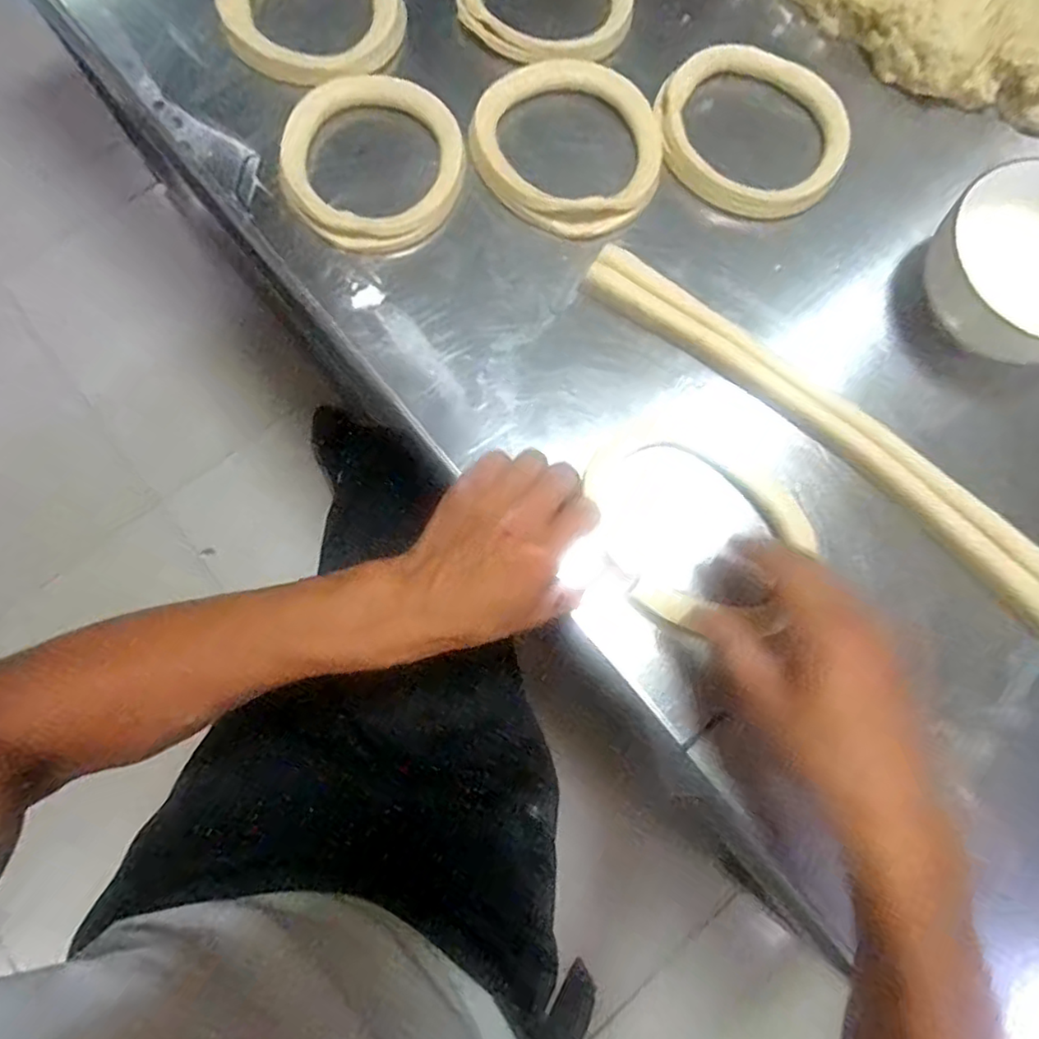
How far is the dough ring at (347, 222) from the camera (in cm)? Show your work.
Opposite edges: (278, 163), (465, 163)
True span ≈ 13.2 cm
Span in the image = 465 − 278 = 187 px
Focal length ≈ 640 px
Distance = focal length × true span / span in the image = 640 × 13.2 / 187 = 45.2 cm
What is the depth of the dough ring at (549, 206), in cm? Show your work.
Opposite edges: (468, 148), (662, 148)
True span ≈ 14.4 cm
Span in the image = 662 − 468 = 194 px
Distance = focal length × true span / span in the image = 640 × 14.4 / 194 = 47.5 cm
